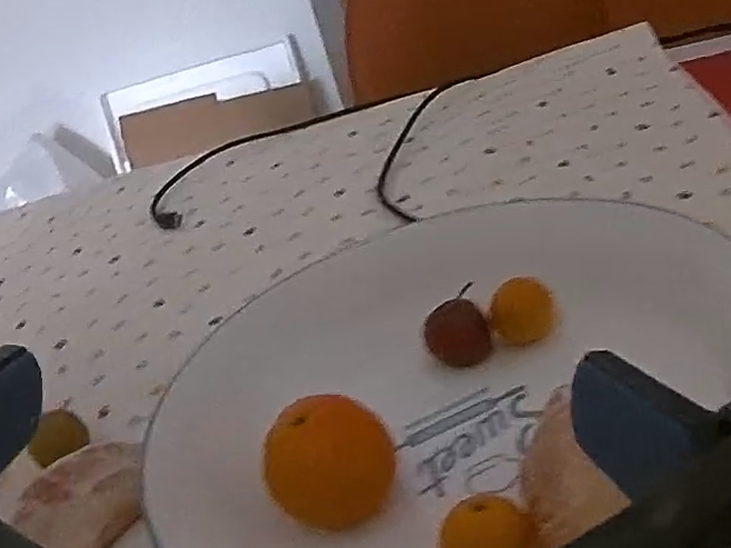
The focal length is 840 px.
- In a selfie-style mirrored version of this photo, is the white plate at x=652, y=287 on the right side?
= no
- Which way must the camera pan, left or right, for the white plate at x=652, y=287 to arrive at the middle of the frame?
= right
